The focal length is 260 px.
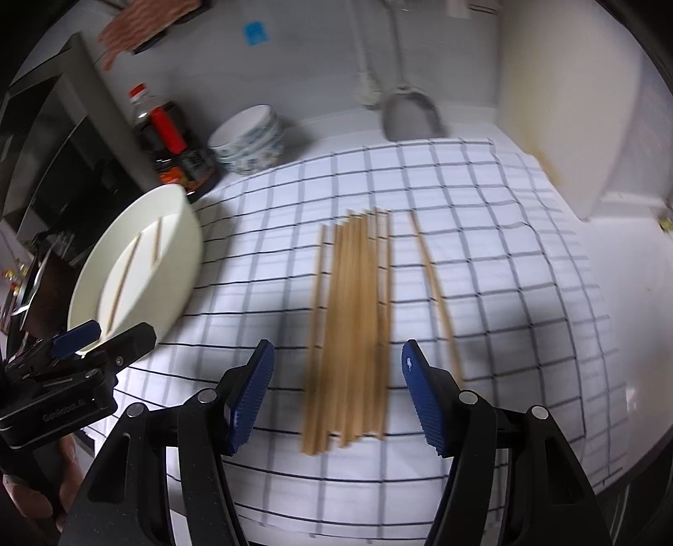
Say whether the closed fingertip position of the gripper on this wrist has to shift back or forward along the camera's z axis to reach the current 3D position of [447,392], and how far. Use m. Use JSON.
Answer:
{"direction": "back", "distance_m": 0.051}

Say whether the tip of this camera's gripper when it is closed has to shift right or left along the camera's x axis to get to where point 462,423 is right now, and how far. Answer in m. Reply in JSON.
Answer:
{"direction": "right", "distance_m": 0.038}

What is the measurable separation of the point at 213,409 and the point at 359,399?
0.481ft

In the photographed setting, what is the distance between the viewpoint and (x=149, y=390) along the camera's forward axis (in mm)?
236

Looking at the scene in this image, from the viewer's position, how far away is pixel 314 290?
0.856 feet

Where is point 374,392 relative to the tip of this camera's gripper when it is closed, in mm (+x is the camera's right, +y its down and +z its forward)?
(28, 49, 66)

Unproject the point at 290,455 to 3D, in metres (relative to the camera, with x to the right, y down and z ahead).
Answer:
(-0.040, 0.142, 0.182)

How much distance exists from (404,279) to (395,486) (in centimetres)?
18.7

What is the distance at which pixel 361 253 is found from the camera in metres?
0.267

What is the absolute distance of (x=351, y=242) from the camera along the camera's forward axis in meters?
0.278

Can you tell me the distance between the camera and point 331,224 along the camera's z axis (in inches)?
11.87

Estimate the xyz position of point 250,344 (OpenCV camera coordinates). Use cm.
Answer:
(-8.8, 5.8, 24.6)

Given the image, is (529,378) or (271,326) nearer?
(529,378)

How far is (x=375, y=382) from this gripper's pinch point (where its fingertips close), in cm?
8.6

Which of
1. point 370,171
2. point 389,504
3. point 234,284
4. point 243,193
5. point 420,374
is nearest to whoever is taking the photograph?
point 420,374

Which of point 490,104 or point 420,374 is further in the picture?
point 490,104

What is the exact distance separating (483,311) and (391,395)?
0.112m

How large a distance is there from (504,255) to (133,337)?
1.058 feet

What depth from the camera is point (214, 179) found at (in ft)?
1.391

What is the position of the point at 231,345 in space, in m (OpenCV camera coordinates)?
(-0.110, 0.061, 0.249)

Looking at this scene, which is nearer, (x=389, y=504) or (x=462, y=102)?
(x=389, y=504)

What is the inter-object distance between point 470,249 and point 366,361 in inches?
6.18

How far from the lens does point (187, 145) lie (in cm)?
34.2

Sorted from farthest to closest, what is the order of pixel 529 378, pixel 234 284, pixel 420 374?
pixel 234 284, pixel 529 378, pixel 420 374

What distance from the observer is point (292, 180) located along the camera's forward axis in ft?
1.143

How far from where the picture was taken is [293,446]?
7.33 inches

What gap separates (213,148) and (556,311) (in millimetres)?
491
